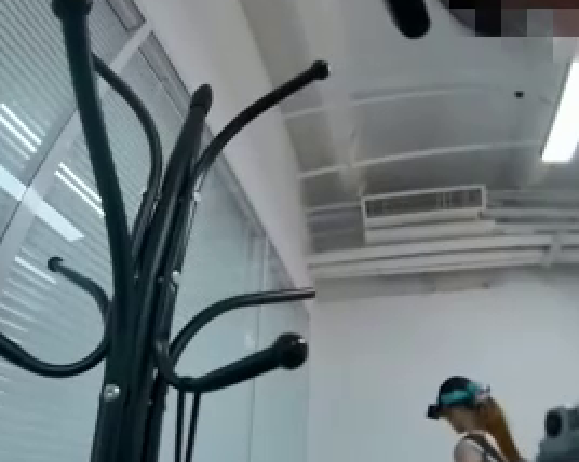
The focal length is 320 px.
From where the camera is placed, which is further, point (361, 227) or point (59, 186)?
point (361, 227)

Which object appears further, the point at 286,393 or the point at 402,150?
the point at 402,150

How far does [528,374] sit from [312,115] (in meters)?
2.88

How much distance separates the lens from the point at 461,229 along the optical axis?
274.7 centimetres

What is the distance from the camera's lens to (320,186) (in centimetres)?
321.9

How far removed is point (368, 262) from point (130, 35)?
8.338ft

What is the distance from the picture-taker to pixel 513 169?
9.405 ft

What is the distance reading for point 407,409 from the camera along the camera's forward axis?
93.32 inches

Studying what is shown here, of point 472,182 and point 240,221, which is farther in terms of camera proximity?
point 472,182

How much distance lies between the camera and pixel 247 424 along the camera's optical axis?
4.525 ft

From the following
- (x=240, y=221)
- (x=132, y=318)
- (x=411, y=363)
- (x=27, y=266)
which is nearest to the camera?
(x=132, y=318)

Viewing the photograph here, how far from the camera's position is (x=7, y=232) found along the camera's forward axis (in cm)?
48.9

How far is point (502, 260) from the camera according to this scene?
2.77 metres

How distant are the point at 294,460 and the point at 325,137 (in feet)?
8.55

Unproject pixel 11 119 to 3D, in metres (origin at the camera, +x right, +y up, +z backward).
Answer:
(-0.543, 0.263, -0.543)

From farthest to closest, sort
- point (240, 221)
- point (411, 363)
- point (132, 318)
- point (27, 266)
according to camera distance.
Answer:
point (411, 363), point (240, 221), point (27, 266), point (132, 318)

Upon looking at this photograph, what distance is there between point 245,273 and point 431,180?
222.4 centimetres

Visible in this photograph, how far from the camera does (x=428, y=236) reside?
2794 mm

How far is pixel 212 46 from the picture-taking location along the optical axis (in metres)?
1.78

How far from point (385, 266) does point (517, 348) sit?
1.44 meters

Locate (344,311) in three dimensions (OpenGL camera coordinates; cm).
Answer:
(54.2, -76.2, -306.3)

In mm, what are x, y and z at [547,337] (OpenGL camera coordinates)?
(2423, -829, -2524)

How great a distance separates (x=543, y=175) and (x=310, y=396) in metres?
3.02
